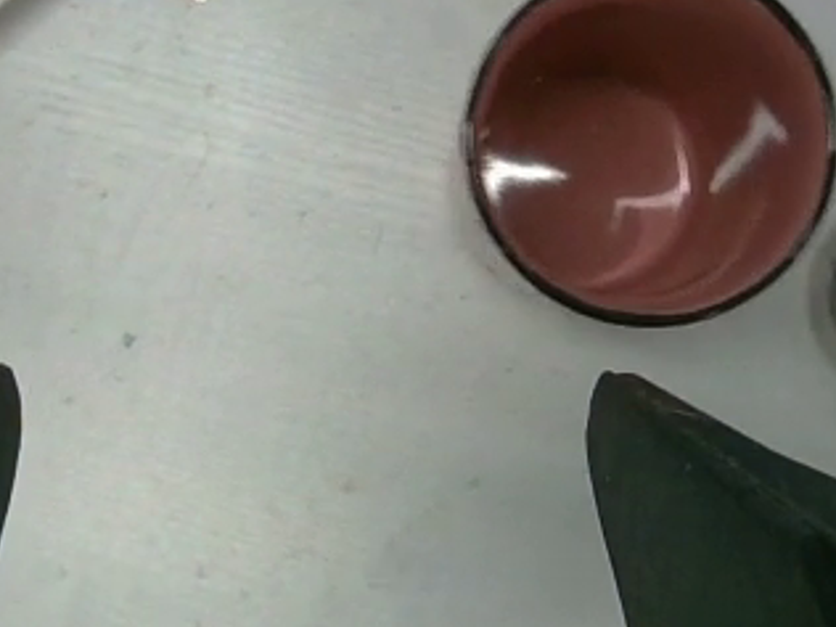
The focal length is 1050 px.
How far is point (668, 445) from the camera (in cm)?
11.6
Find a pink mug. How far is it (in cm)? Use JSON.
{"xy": [654, 117], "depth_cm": 34.4}
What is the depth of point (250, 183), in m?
0.368
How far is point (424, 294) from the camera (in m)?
0.362
